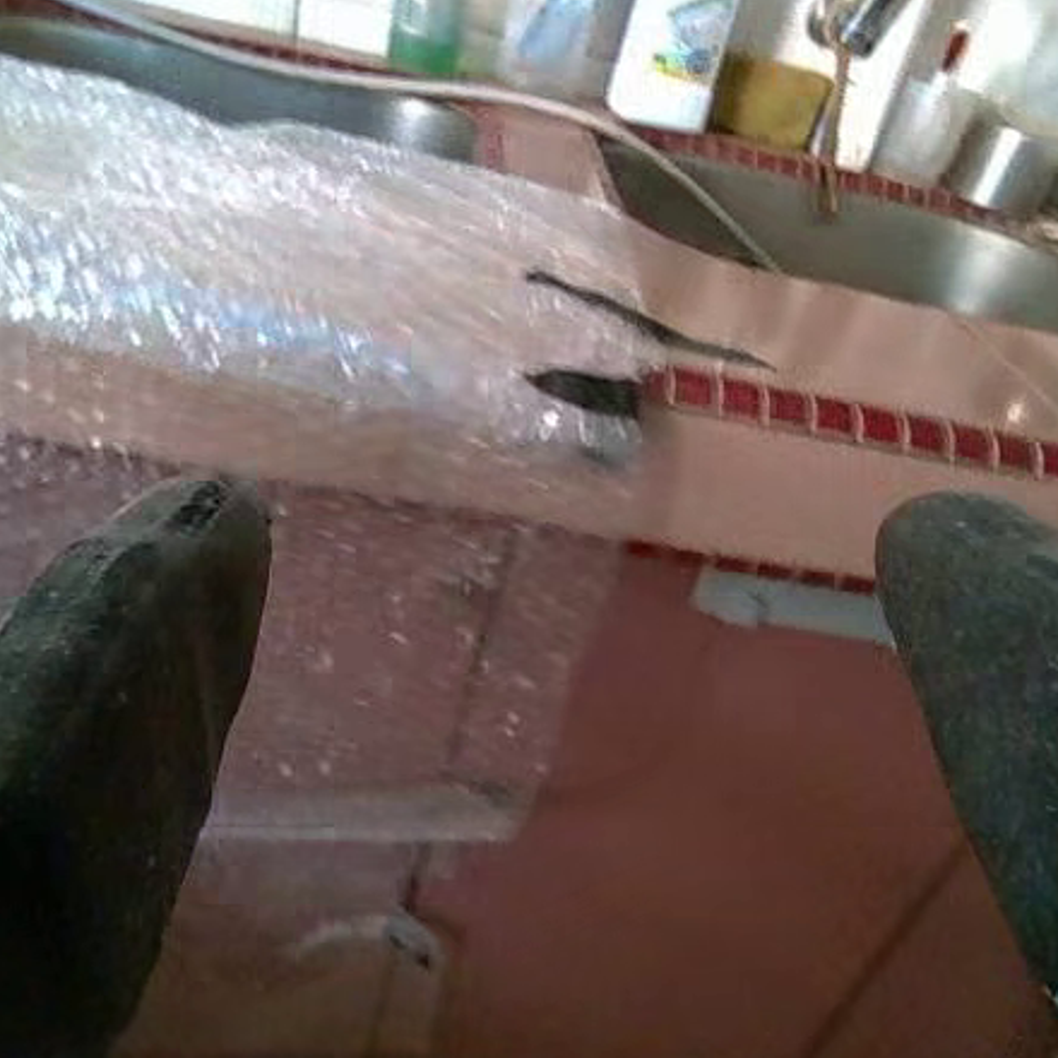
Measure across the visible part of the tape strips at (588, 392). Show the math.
True size ~ 4.2 cm
Opposite edges: (531, 383), (640, 401)
Apparent size = sqrt((640 - 531)**2 + (401 - 383)**2) = 110 px
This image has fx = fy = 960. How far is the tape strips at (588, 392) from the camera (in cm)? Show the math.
Distance = focal length * true size / apparent size = 960 * 4.2 / 110 = 36.7 cm
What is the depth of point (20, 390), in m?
0.35
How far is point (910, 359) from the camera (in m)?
0.44
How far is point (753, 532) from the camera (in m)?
0.40
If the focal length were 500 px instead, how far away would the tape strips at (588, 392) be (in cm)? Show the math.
Distance = focal length * true size / apparent size = 500 * 4.2 / 110 = 19.1 cm
